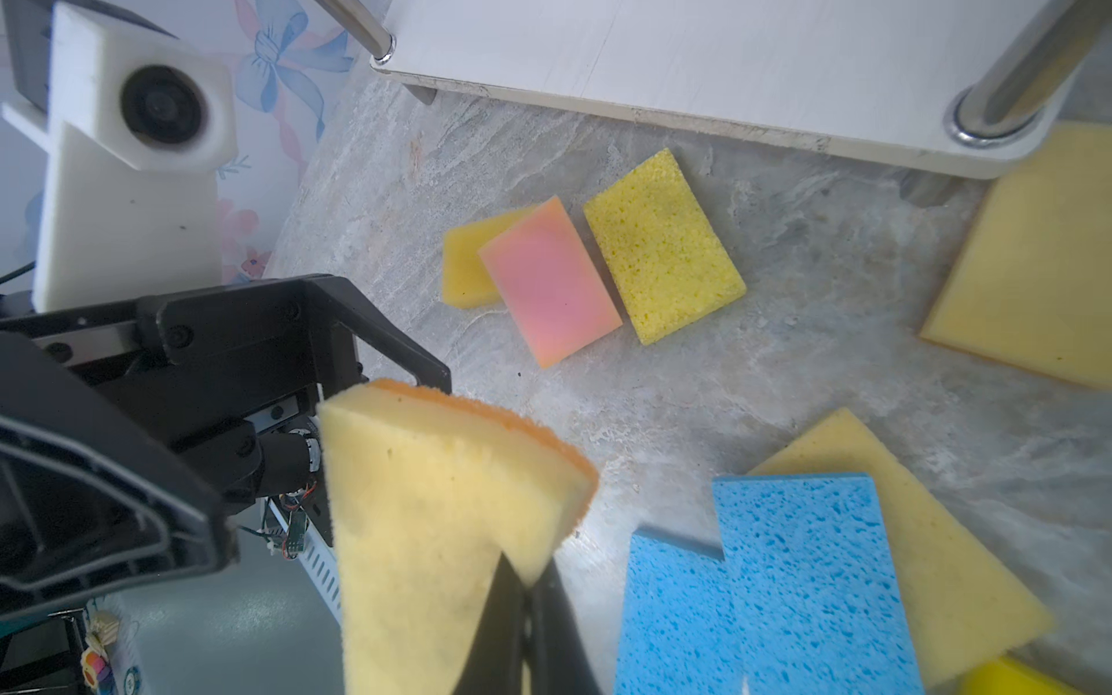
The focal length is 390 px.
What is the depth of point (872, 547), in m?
0.19
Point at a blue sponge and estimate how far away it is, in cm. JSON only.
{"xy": [805, 539], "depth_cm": 20.7}
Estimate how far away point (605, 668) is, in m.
0.28
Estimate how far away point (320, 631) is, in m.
0.41
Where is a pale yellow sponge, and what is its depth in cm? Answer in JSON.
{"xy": [673, 271], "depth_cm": 28.2}
